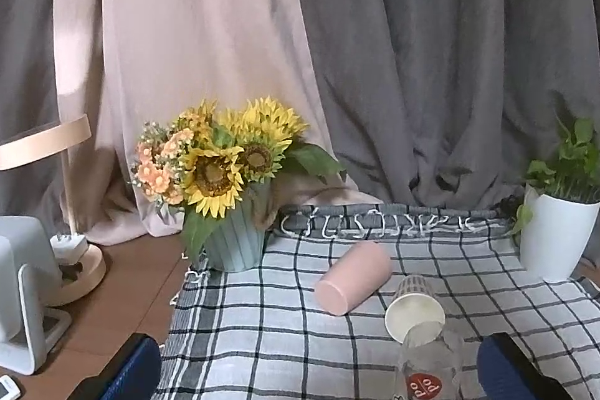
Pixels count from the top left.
### Reading the photo right to left like a line of Arabic text, do you come to the remote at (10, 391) before or after the photo's centre?
After.

### If things can only be pushed rightward in the camera's view, which of the white paper cup at (415, 304) or the remote should be pushed to widen the gap between them?
The white paper cup.

### If the image were rotated by two quarter turns, would the white plant pot at (557, 233) sit on the left or right?
Left.

